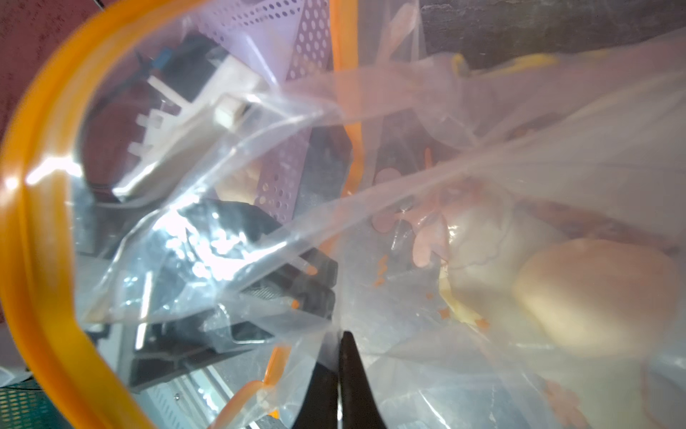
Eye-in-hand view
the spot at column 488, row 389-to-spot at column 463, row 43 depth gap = 5.4 cm.
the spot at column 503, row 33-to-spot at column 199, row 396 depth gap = 11.1 cm.
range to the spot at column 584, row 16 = 22.3 cm.
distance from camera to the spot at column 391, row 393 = 24.7 cm.
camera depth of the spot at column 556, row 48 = 22.9 cm.
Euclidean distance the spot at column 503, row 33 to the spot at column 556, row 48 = 5.1 cm.
